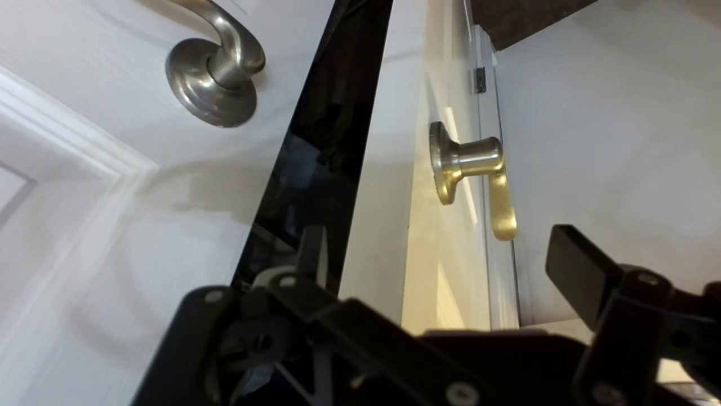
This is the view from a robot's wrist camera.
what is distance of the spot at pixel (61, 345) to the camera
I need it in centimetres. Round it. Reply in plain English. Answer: The distance between the lens and the spot at pixel (61, 345) is 18 cm.
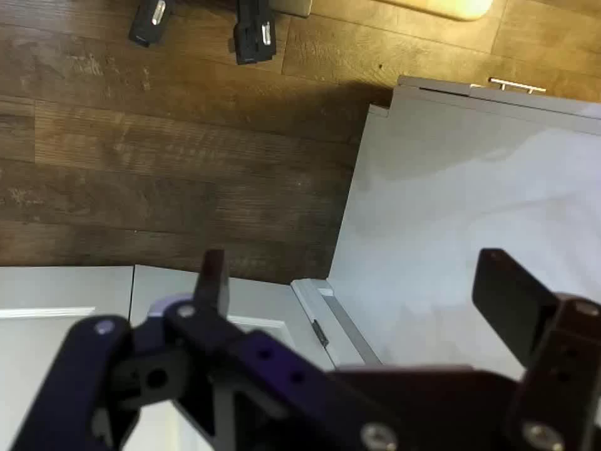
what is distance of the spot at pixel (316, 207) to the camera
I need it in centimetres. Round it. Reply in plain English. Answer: The distance between the lens and the spot at pixel (316, 207) is 134 cm.
